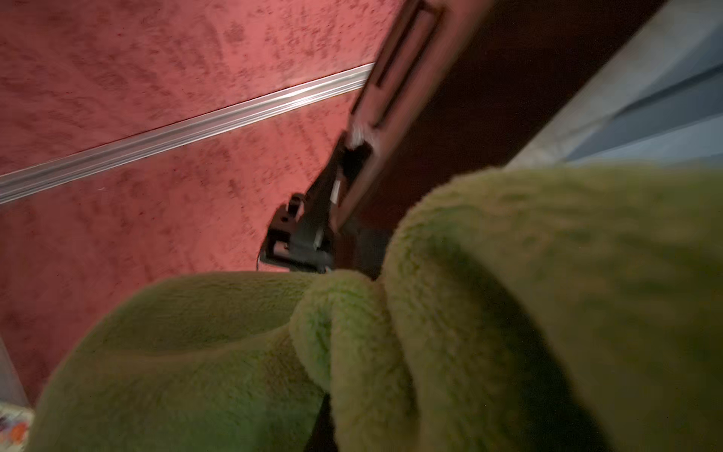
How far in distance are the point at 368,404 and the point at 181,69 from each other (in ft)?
1.80

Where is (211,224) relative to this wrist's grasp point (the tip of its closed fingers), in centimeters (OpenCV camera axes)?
(-33.6, -5.0, 48.4)

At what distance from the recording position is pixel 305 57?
52.3cm

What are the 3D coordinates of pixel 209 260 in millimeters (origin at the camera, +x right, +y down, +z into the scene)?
(-338, 76, 573)

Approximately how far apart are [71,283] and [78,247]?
0.222 ft

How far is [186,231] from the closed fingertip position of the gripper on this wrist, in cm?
61.0

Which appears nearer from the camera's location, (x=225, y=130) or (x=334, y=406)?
(x=334, y=406)

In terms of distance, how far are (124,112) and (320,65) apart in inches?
15.17

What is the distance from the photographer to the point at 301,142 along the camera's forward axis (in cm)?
63.5

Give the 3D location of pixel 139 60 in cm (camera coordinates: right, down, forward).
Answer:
(-32.6, -22.8, 37.6)

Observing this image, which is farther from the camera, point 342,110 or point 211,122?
point 342,110

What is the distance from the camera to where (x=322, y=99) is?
2.146 feet

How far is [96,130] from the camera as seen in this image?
1.544 ft

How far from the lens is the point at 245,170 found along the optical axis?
0.60m

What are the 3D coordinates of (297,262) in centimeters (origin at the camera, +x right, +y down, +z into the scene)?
(-4.8, 2.8, 19.9)

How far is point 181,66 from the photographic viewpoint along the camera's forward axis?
1.364 ft

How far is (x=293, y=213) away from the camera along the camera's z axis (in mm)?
226

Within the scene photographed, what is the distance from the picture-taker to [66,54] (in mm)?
327

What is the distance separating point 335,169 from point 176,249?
559 mm

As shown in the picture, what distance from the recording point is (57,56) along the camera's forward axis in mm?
324

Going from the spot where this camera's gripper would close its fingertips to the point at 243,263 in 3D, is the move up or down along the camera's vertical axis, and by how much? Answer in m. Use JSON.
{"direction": "down", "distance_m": 0.036}

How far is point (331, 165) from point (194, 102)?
19.76 inches

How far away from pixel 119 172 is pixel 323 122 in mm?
460

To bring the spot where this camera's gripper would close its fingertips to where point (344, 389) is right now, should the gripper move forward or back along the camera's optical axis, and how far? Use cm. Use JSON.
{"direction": "back", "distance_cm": 3.2}
